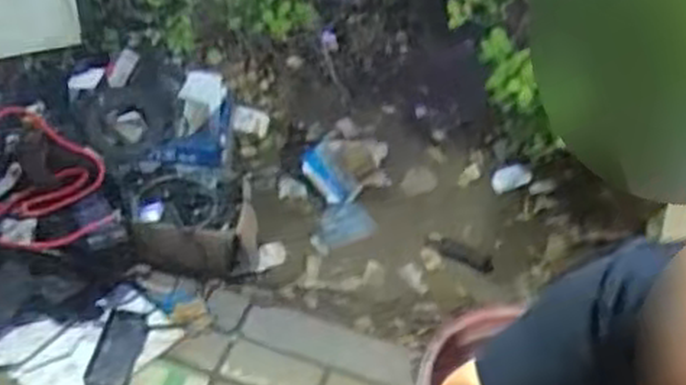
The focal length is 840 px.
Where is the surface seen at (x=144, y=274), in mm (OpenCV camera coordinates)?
(-394, 162, 1643)

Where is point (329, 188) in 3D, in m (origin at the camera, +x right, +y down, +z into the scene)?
(-0.032, -0.008, 1.937)

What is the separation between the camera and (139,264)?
163.7 centimetres

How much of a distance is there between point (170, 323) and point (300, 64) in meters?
0.876

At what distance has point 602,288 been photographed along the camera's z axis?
0.740 meters

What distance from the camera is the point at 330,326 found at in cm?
167.6

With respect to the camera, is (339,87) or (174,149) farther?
(339,87)

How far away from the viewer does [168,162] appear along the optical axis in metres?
1.806

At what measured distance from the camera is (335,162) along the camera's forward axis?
6.495 ft

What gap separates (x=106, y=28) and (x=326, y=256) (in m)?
0.700

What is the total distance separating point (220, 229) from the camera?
1678 millimetres

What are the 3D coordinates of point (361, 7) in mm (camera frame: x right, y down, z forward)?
(49, -506, 2324)

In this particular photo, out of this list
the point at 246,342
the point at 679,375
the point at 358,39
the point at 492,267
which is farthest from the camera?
the point at 358,39

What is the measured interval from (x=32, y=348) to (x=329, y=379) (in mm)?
555

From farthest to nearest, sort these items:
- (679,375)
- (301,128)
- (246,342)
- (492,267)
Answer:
(301,128) → (492,267) → (246,342) → (679,375)

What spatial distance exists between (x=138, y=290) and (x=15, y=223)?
0.893 feet

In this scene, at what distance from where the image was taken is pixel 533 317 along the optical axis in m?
0.795

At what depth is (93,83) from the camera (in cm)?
184.7

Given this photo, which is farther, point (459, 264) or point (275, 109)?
point (275, 109)

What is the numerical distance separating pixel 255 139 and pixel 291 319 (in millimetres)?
522

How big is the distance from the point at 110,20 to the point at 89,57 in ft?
0.404

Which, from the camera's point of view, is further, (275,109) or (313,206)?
(275,109)

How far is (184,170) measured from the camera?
5.876ft
